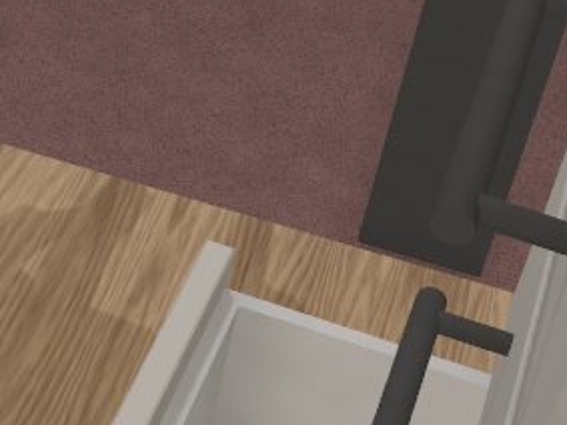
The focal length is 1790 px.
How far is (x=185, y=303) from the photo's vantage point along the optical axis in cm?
69.2

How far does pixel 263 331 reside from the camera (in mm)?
732

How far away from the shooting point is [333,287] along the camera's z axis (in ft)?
2.995

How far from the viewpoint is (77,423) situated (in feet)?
2.643

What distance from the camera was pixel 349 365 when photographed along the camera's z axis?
730 millimetres

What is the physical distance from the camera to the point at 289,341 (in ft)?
2.400

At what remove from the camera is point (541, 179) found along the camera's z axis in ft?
7.954

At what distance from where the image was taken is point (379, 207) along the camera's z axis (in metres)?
2.198
